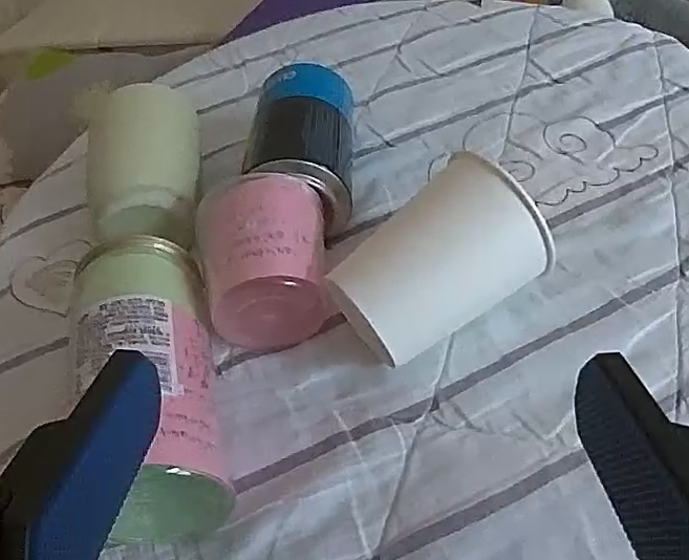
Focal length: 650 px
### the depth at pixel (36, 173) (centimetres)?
125.5 cm.

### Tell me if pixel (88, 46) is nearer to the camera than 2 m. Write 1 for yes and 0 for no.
1

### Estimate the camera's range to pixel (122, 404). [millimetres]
103 mm.

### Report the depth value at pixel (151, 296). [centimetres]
27.6 cm.

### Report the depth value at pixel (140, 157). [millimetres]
359 mm.

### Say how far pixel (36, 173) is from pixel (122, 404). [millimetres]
1328 mm.

